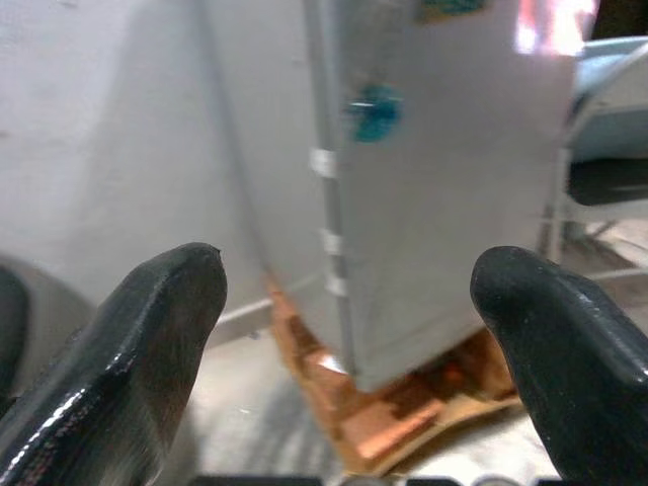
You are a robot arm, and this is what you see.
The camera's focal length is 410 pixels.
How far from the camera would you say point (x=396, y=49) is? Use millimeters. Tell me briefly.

It's about 423mm away.

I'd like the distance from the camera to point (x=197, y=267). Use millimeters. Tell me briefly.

Roughly 85mm from the viewpoint.

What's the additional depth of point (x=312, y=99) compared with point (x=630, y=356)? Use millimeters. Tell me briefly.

That's about 372mm.

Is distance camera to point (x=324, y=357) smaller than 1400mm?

yes

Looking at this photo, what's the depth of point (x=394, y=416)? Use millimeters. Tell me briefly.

Maybe 822mm.

